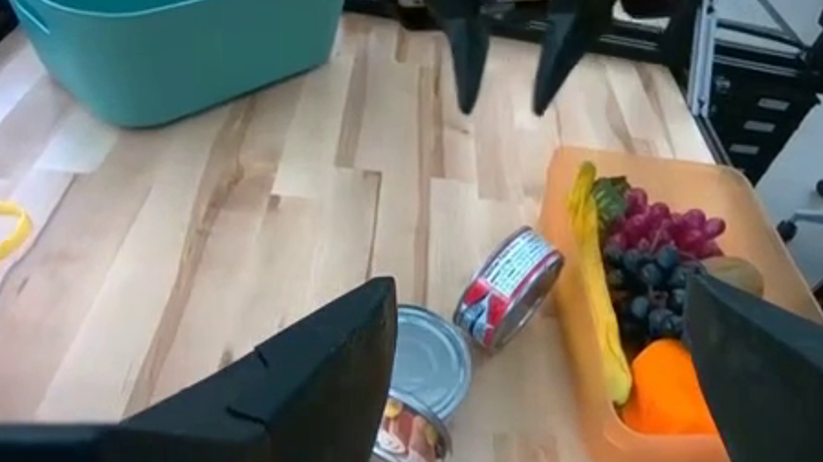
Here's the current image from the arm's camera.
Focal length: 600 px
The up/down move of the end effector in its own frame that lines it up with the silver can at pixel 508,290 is 5 inches down.
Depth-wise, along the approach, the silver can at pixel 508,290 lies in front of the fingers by 9 inches.
